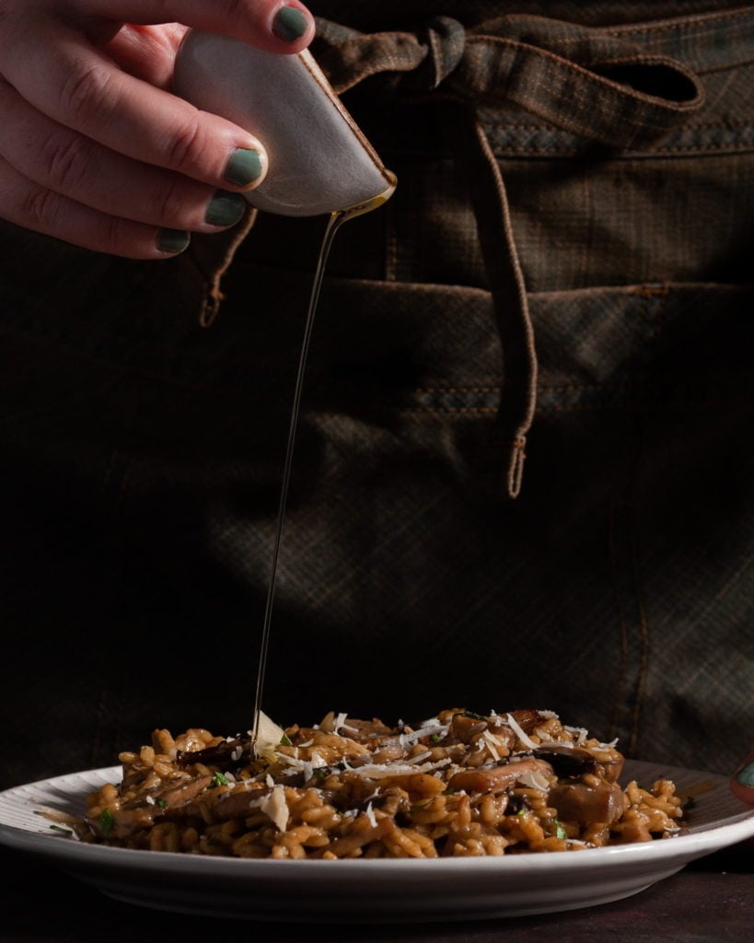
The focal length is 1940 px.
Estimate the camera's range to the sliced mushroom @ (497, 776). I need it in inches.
24.3
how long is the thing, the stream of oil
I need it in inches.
7.4
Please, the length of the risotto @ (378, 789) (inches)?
7.3
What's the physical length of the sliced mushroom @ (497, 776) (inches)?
1.3
